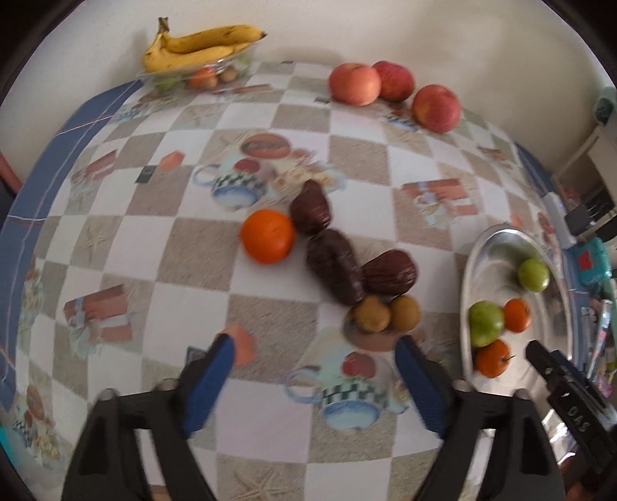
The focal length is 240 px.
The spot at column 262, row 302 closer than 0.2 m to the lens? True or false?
true
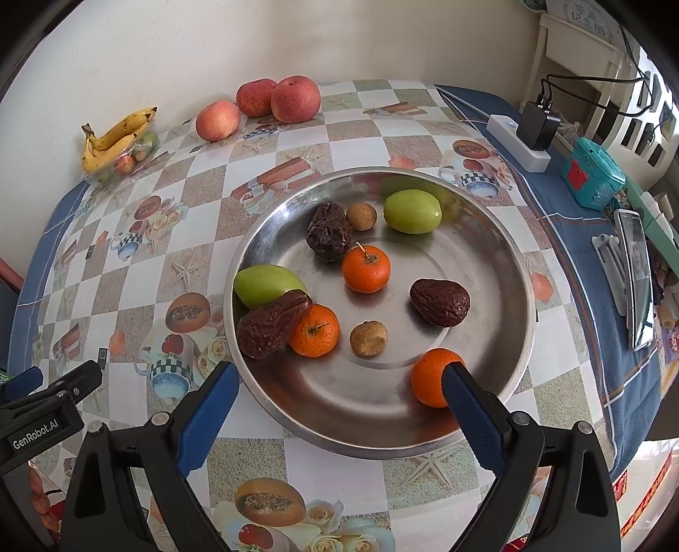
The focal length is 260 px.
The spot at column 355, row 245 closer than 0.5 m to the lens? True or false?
true
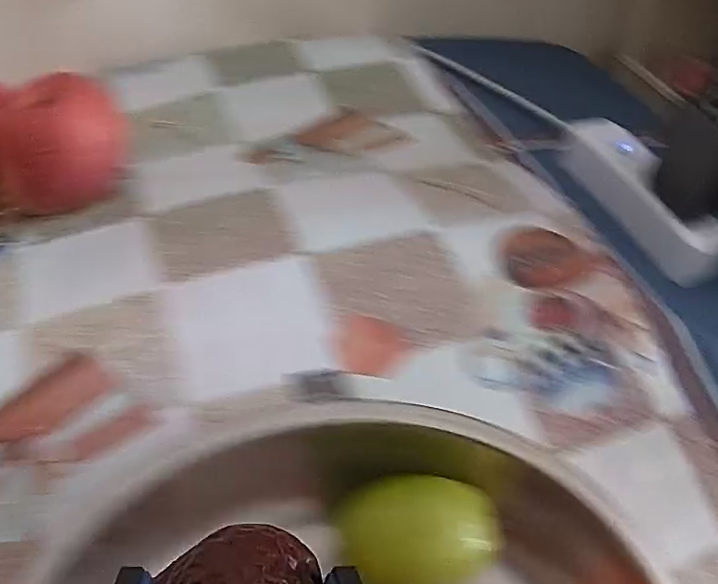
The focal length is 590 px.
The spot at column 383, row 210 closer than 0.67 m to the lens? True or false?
true
